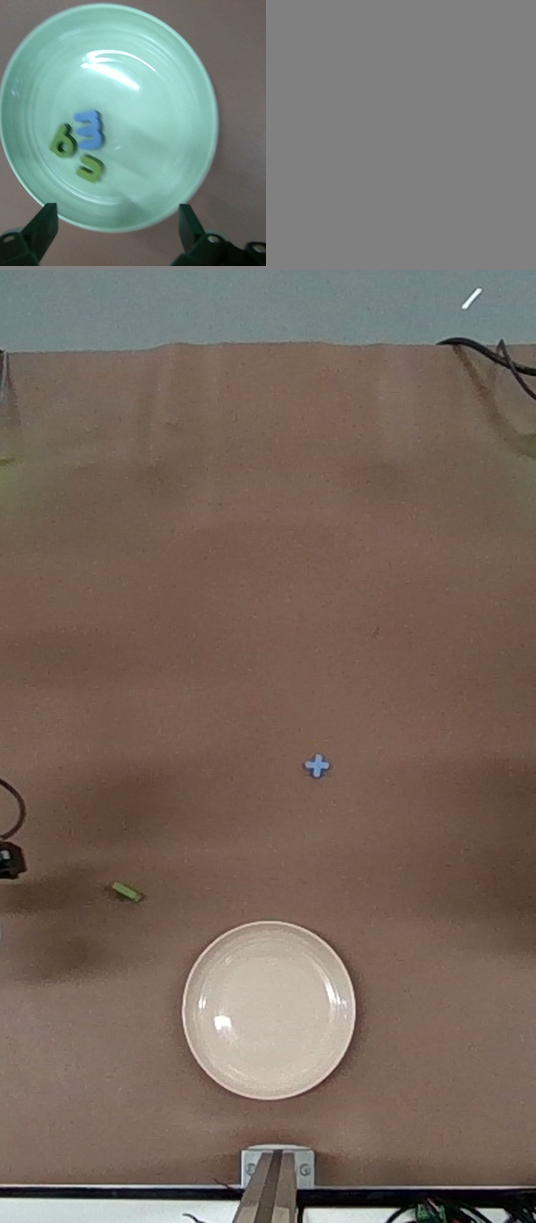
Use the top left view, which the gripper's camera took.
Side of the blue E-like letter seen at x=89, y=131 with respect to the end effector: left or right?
left
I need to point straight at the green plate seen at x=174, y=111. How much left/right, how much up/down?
right: 4.9 centimetres, up: 8.1 centimetres
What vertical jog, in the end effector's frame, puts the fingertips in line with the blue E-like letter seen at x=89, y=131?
up: 6.2 centimetres
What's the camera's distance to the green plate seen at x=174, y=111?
19.4 centimetres
